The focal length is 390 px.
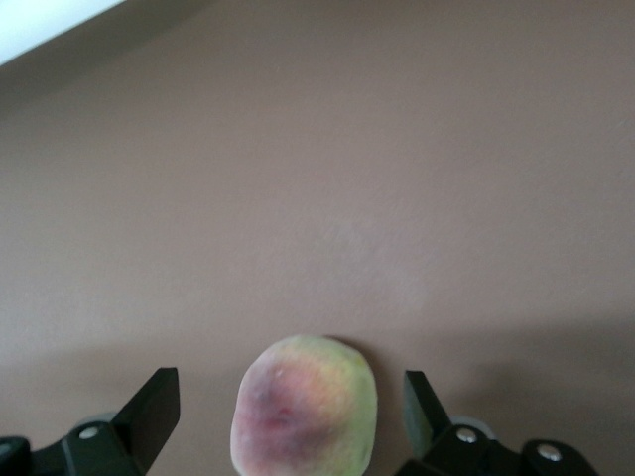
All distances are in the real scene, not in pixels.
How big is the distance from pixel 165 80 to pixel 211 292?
0.583ft

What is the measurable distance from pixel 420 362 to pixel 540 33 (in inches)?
7.72

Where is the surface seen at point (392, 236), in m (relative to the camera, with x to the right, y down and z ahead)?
(0.043, -0.002, 0.227)

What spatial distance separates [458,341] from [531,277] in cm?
5.0

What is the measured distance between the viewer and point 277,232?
255 millimetres

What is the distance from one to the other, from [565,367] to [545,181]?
0.311ft

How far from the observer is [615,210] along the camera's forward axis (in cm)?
18.8

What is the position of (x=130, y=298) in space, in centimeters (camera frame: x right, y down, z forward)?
(-14.5, 4.6, 29.3)

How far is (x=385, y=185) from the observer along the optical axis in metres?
0.233

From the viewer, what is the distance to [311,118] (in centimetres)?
25.7

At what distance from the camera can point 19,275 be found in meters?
0.342

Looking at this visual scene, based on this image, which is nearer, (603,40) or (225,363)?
(603,40)

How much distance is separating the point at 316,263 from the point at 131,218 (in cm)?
16.2

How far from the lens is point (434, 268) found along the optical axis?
216 millimetres

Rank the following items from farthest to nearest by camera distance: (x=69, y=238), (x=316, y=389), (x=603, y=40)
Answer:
(x=69, y=238)
(x=603, y=40)
(x=316, y=389)

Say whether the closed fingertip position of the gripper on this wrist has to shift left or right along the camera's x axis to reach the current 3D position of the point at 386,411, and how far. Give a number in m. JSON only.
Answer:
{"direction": "right", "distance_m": 0.048}

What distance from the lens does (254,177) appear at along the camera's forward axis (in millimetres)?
267

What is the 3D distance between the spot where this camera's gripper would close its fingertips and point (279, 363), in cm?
1.9

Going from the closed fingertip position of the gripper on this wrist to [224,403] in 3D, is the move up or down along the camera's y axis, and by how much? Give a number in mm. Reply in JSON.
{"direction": "down", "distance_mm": 48}

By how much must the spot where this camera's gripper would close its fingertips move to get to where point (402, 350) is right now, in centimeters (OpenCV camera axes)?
(5.7, 0.3, 5.2)

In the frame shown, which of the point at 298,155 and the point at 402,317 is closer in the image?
the point at 402,317

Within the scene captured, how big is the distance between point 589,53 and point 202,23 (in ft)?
0.874

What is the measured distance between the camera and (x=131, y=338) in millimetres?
287

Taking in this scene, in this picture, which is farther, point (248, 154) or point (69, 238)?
point (69, 238)

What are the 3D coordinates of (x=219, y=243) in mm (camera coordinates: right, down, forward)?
(-70, 3, 270)

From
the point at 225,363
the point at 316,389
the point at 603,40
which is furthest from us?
the point at 225,363

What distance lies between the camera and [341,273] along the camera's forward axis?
23.6cm
